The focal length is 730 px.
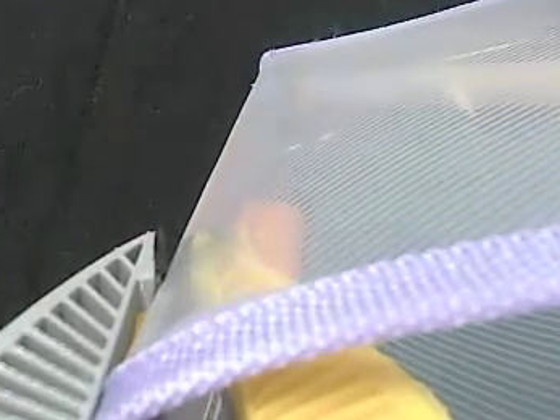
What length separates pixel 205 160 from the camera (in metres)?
0.295

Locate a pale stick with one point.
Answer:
[554,83]

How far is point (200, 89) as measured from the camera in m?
0.297

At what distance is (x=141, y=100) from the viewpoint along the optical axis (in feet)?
0.970

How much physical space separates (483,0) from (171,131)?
0.467ft

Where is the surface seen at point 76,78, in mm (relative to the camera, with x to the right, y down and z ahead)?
(-84, -54, 296)

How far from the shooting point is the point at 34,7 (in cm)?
29.8

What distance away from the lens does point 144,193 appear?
29.2 centimetres

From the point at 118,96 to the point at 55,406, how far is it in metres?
0.213

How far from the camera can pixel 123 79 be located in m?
0.296

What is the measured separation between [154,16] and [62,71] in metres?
0.044

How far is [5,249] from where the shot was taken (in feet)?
0.952

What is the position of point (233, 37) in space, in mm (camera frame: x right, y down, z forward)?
(-20, -72, 299)

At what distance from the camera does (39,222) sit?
11.45 inches
